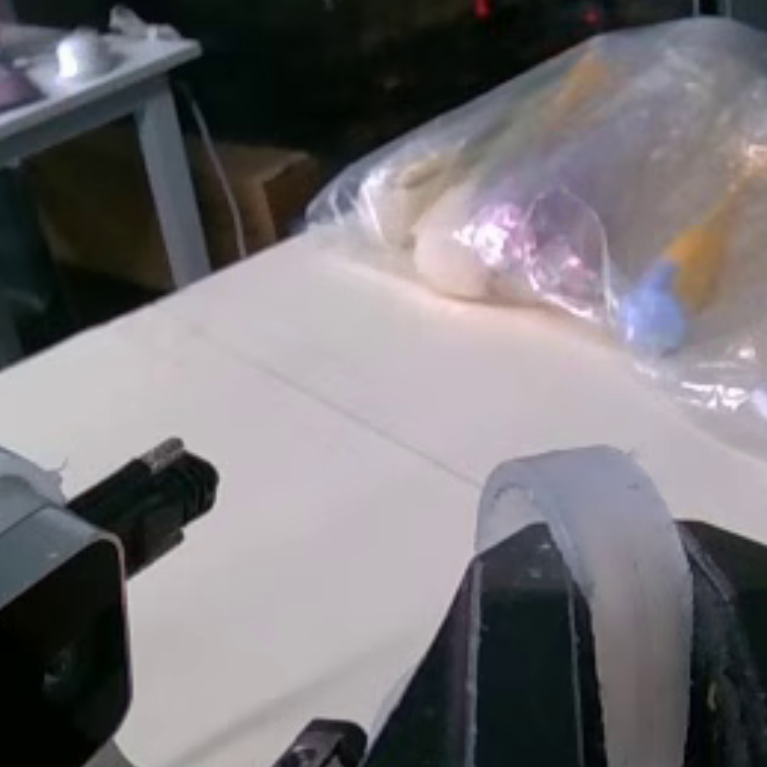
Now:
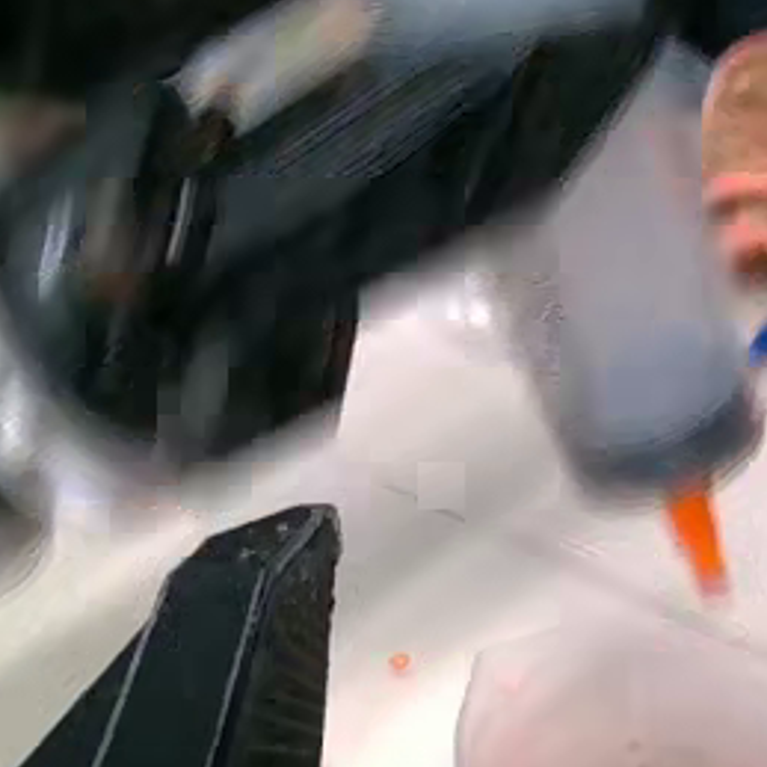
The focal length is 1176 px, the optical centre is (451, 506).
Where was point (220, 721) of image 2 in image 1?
on the gripper
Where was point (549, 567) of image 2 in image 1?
out of view
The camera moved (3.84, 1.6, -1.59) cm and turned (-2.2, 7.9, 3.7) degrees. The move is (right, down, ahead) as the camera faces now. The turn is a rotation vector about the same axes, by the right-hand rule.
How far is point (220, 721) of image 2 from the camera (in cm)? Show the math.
Match in image 1: it moves with the camera, so can't triangulate
Estimated depth ≈ 6.7 cm
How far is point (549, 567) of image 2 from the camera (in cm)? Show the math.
Match in image 1: out of view, so can't triangulate
Estimated depth ≈ 44.4 cm
